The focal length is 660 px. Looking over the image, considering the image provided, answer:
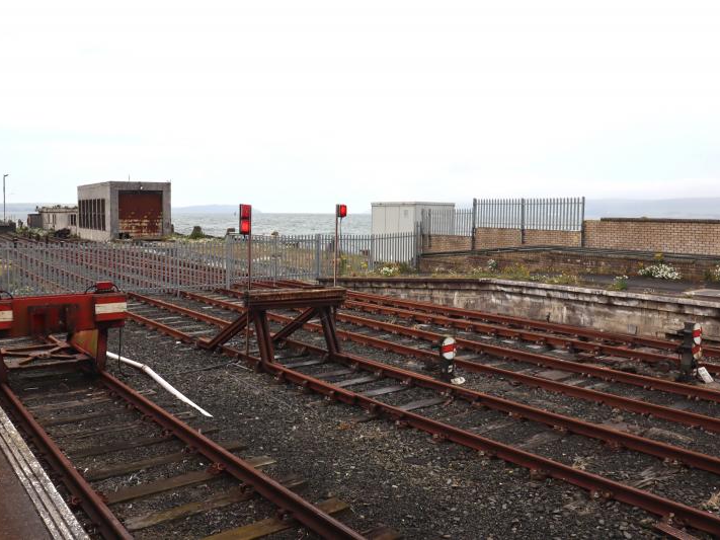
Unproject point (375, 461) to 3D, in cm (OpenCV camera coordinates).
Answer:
(16, 202, 694)

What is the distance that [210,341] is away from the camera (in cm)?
1207

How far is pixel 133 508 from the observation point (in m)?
5.70

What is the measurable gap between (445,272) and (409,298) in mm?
4532

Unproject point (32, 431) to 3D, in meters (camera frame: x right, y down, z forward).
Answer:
(-3.66, 1.80, 7.30)

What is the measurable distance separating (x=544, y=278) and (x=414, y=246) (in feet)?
24.1

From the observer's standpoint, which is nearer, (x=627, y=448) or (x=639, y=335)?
(x=627, y=448)

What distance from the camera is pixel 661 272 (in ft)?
62.4

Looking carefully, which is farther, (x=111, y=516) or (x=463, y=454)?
(x=463, y=454)

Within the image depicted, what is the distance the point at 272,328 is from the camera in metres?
14.7

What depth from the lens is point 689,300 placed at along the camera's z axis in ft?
45.1

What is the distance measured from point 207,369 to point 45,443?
4099mm

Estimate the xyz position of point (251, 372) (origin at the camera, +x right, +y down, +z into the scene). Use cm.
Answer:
(-176, 166, 1065)

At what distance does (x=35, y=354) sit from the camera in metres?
10.2

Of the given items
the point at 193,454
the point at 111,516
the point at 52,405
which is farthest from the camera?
the point at 52,405

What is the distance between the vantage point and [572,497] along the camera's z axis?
6081 millimetres

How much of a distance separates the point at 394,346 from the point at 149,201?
32.1 meters

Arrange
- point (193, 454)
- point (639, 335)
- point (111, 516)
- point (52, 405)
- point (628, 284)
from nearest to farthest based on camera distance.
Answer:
1. point (111, 516)
2. point (193, 454)
3. point (52, 405)
4. point (639, 335)
5. point (628, 284)

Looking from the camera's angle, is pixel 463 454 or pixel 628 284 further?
pixel 628 284

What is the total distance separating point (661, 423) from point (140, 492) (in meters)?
6.19

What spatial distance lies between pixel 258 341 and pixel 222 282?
34.0 ft

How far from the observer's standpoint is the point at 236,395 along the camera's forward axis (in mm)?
9282

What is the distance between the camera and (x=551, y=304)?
16471mm
